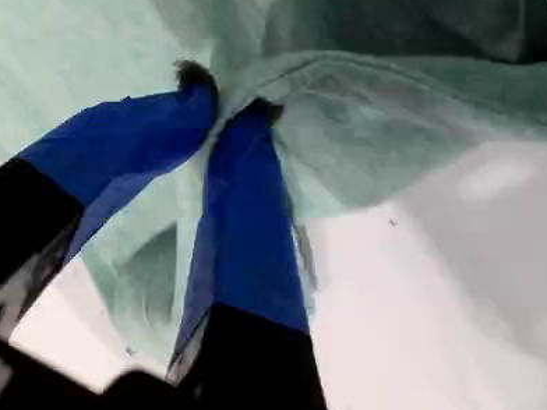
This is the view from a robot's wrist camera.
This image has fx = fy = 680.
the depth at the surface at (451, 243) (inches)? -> 7.3 inches.
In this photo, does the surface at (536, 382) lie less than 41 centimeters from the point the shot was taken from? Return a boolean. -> True
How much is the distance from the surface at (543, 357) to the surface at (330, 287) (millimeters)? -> 61 millimeters.
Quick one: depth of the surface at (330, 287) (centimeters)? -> 21.6 centimeters.
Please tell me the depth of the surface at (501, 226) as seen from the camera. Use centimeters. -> 17.7 centimeters.
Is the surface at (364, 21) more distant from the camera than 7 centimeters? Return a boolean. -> True
